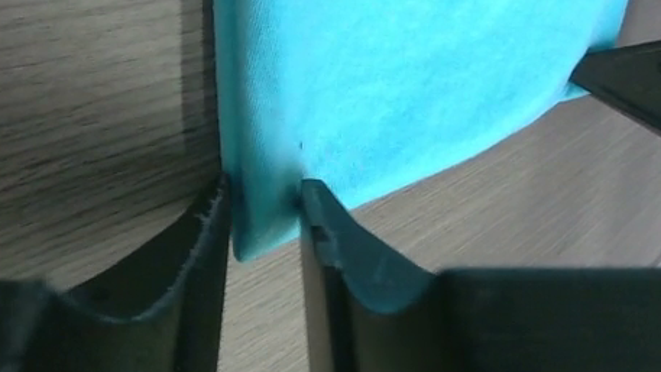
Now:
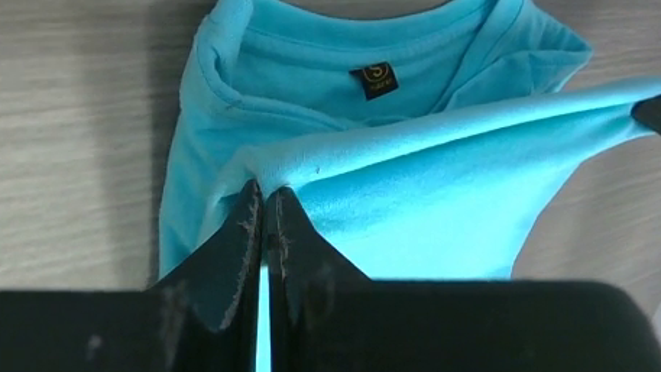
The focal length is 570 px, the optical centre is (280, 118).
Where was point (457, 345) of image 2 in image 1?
on the gripper
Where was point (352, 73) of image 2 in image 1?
out of view
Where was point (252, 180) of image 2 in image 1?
on the gripper
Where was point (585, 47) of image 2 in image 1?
out of view
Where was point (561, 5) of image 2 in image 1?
out of view
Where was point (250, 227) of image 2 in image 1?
on the gripper
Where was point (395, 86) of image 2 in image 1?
out of view
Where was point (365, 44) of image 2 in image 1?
out of view
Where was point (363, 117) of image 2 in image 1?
out of view
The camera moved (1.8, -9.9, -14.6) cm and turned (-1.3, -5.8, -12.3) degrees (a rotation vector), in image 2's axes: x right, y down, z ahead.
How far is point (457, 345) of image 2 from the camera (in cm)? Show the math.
In image 1: it moves with the camera, so can't triangulate
Depth ≈ 3.1 cm
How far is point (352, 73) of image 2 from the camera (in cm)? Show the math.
In image 1: out of view, so can't triangulate
Depth ≈ 25.3 cm
